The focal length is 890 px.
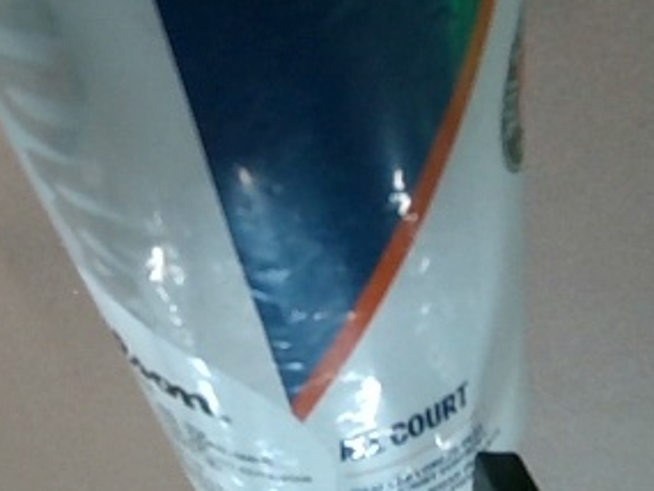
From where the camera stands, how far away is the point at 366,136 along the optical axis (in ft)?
0.31

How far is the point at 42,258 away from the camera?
0.699 ft

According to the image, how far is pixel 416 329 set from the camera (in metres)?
0.12

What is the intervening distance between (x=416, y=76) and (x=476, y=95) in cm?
1.2

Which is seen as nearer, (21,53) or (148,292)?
(21,53)

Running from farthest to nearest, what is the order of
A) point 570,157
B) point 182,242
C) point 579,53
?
1. point 570,157
2. point 579,53
3. point 182,242

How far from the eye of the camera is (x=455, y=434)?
148mm

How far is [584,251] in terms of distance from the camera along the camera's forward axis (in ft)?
0.73

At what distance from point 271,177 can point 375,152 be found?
0.01 metres

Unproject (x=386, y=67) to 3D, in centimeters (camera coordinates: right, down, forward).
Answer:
(0.6, -1.8, 9.0)

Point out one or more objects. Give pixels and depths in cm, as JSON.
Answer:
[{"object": "can", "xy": [285, 65], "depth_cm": 8.5}]

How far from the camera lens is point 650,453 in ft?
0.98

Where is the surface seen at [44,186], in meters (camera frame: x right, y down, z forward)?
(-0.036, -0.007, 0.109)

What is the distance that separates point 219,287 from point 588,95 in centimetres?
10.8

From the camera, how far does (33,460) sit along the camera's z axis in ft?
0.93

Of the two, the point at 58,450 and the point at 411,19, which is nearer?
the point at 411,19

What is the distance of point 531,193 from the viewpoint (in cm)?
20.6

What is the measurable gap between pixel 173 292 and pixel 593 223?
5.18 inches
